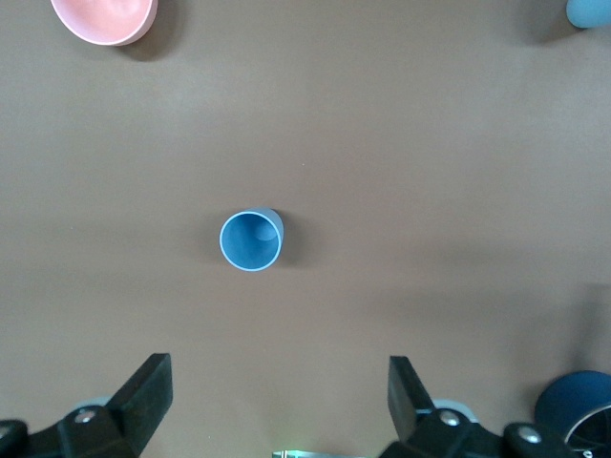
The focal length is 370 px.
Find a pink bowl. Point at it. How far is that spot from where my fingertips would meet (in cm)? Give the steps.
Where the fingertips would meet: pixel (283, 364), depth ~ 16.4 cm
Pink bowl: pixel (109, 23), depth ~ 50.3 cm
Ahead = object depth - fingertip depth = 50.3 - 16.4 = 33.9 cm
Right of the fingertips ~ -26.2 cm
Down from the fingertips ~ -34.5 cm
Distance = sqrt(ahead**2 + right**2 + down**2) = sqrt(33.9**2 + (-26.2)**2 + (-34.5)**2) = 55.0 cm
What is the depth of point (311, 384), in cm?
63.2
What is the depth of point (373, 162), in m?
0.543
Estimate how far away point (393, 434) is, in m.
0.646
